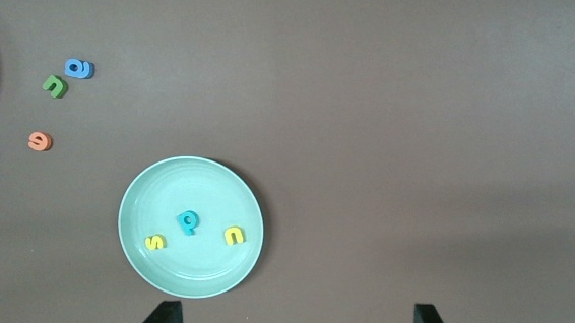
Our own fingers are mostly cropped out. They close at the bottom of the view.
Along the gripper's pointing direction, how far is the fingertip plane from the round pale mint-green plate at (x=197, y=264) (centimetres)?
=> 38.8cm
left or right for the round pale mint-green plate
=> Left
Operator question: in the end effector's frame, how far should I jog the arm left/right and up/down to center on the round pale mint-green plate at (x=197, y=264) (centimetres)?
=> Left by 17.2cm, down by 12.2cm
